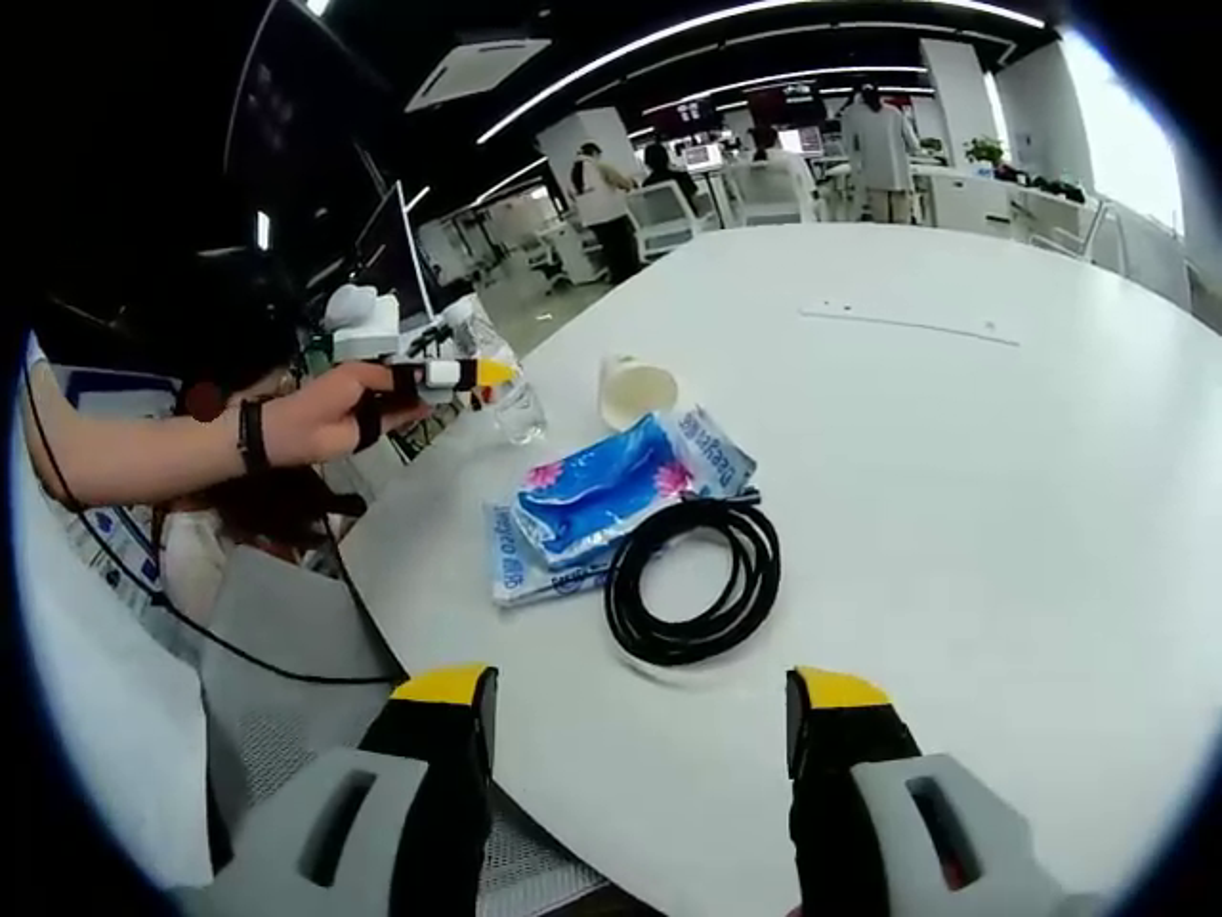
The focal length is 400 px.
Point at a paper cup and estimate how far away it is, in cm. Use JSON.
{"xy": [634, 386], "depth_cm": 37.1}
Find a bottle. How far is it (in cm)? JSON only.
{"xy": [516, 405], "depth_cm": 41.7}
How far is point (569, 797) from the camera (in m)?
0.170
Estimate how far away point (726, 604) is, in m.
0.230
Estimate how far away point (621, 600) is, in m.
0.240
